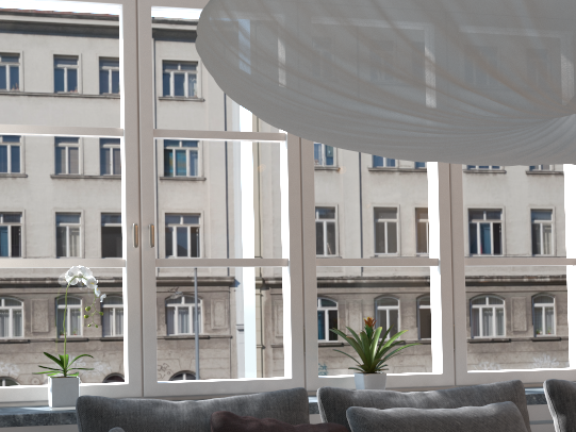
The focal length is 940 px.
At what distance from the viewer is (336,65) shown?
1.41 meters

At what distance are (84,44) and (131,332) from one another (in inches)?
2290

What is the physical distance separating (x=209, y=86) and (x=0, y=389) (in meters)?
56.2

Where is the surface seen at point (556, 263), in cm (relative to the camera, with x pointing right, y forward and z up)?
(121, 437, -22)

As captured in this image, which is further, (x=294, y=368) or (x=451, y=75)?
(x=294, y=368)

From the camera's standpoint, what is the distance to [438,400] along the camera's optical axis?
11.4 ft

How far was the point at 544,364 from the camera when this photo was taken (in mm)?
50782

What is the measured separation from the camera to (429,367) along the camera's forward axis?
172ft

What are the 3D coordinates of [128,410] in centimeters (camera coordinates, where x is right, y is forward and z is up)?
(-53, 309, -65)

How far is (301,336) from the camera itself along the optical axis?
394 cm

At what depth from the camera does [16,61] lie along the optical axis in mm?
59413

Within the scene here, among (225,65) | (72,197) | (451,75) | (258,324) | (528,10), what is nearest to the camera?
(528,10)

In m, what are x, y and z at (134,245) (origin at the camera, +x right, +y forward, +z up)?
(-0.61, 3.71, -0.12)

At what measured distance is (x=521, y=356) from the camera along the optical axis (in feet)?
168

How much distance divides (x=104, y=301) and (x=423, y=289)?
1962cm

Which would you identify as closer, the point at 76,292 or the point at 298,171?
the point at 298,171

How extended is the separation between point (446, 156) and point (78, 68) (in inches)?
2353

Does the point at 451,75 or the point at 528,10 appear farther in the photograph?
the point at 451,75

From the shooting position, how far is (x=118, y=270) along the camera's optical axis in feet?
191

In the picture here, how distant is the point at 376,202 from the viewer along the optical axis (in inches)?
2143

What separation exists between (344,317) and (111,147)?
18309 mm

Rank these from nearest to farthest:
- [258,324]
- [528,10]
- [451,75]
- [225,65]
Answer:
[528,10] → [451,75] → [225,65] → [258,324]

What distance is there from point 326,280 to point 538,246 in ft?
38.2
